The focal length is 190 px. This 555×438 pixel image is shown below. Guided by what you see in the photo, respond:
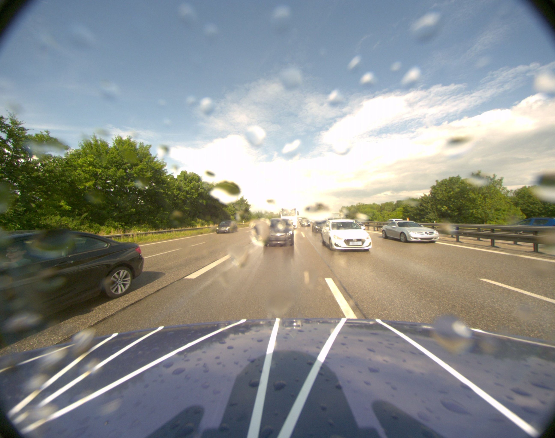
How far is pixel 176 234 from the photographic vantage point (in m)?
19.9

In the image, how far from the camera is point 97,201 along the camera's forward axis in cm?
1650

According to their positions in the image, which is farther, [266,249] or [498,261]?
[266,249]

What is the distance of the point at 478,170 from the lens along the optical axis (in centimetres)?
3874

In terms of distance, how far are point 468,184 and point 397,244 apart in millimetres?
41530

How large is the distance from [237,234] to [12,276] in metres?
19.2

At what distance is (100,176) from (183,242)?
29.5ft

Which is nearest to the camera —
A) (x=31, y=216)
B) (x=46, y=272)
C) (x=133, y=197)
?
(x=46, y=272)

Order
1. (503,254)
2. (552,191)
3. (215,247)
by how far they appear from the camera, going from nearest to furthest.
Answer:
1. (503,254)
2. (215,247)
3. (552,191)

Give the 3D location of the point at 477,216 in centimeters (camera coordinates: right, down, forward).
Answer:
(3905, -98, 3820)

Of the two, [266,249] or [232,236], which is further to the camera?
[232,236]

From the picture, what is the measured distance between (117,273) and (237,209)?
55.3 meters

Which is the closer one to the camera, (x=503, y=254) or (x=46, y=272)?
(x=46, y=272)

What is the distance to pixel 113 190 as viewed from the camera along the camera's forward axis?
1889cm

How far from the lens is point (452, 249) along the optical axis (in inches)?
373

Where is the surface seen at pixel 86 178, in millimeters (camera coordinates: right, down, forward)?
(-14329, -3194, 14506)

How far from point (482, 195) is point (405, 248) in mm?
50531

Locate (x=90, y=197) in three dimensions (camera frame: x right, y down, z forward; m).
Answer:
(-14.90, -1.84, 15.43)

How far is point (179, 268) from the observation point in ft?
22.9

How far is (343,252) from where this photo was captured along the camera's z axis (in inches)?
370

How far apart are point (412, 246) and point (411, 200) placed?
58113 mm

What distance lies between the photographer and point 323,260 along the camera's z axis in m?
7.72

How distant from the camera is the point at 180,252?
10.5 m
